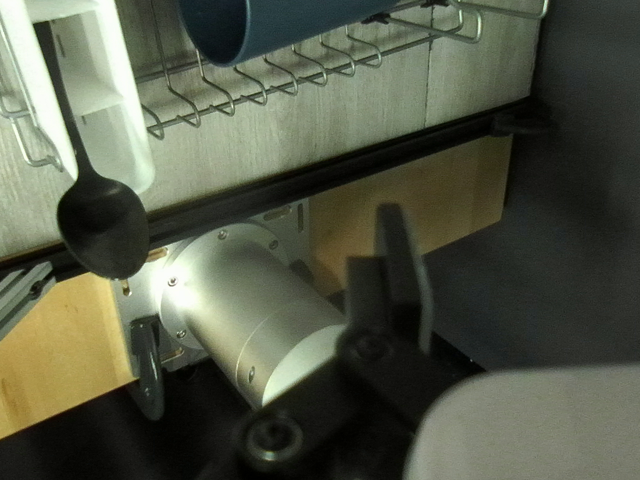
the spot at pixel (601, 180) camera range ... 69 cm
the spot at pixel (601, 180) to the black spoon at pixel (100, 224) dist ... 57 cm
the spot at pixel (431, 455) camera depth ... 8 cm
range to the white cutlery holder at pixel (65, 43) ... 35 cm
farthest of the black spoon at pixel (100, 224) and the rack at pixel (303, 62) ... The rack
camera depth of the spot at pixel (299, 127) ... 54 cm
